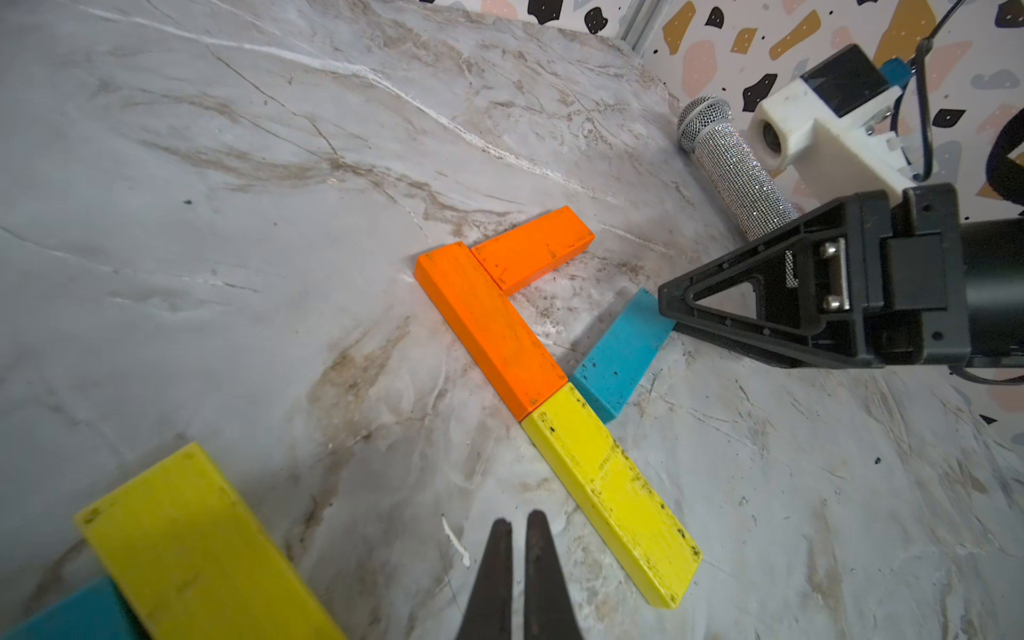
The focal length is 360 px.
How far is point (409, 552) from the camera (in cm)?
12.9
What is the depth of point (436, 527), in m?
0.136
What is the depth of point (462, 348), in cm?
17.6
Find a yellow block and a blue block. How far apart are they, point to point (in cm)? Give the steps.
Yellow block: pixel (648, 541), depth: about 14.8 cm
Blue block: pixel (606, 378), depth: about 18.1 cm
Difference across the image: about 5.9 cm
Depth difference = 18.1 - 14.8 = 3.3 cm
Total distance = sqrt(difference across the image^2 + depth difference^2) = sqrt(5.9^2 + 3.3^2) = 6.8 cm
